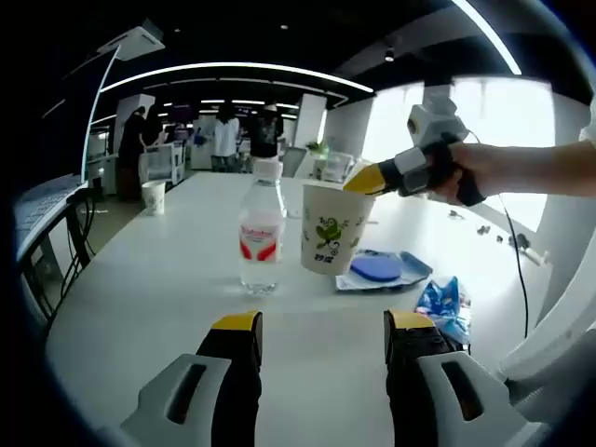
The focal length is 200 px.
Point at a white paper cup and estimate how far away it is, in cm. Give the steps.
Pixel: (333, 228)
Edge pixels: (301, 227), (361, 236)
Span in the image = √((361 - 301)² + (236 - 227)²) = 61 px
Physical span ≈ 5.9 cm
Distance from the camera = focal length × physical span / span in the image = 200 × 5.9 / 61 = 19.3 cm
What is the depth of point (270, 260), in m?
0.228
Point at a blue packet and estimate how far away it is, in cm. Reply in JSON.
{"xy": [445, 302], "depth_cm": 27.5}
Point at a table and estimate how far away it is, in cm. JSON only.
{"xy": [169, 298], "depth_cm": 20.2}
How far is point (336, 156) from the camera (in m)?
3.228
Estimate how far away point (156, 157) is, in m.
1.783
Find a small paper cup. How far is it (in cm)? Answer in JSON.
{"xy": [154, 196], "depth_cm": 37.7}
